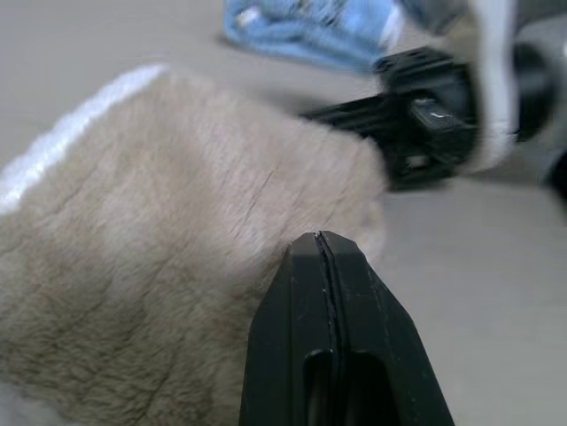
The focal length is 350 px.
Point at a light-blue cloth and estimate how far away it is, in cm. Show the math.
Position in the image: (301, 30)
Endpoints: (223, 36), (398, 36)
Apparent span = 398 − 223 = 175 px
Physical span ≈ 15.5 cm
Distance = focal length × physical span ÷ apparent span = 350 × 15.5 ÷ 175 = 31.0 cm
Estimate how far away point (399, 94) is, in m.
0.15
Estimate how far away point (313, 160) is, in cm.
13.4
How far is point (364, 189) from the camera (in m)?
0.15
